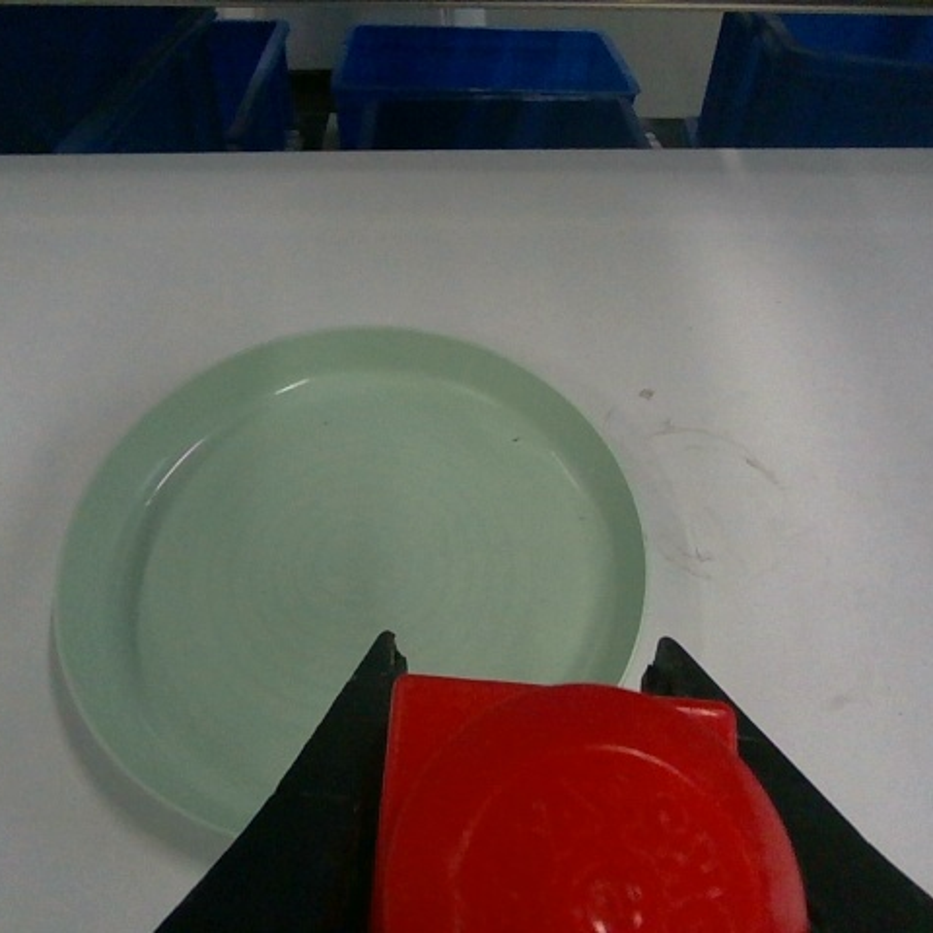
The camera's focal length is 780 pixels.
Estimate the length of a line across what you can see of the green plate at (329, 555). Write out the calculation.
Real size ~ 18.4 cm
Edge pixels: (61, 663), (605, 446)
Apparent size = sqrt((605 - 61)**2 + (663 - 446)**2) = 586 px
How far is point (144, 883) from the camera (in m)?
0.204
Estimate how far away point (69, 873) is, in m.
0.205
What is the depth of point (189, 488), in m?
0.274
